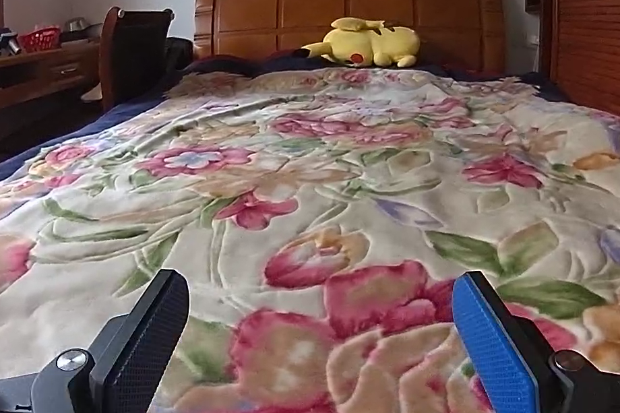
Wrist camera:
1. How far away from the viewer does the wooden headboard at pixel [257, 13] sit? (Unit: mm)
1820 millimetres
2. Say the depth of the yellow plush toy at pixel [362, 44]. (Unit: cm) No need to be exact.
160 centimetres
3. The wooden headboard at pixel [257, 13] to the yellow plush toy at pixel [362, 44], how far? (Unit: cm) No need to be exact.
56 centimetres
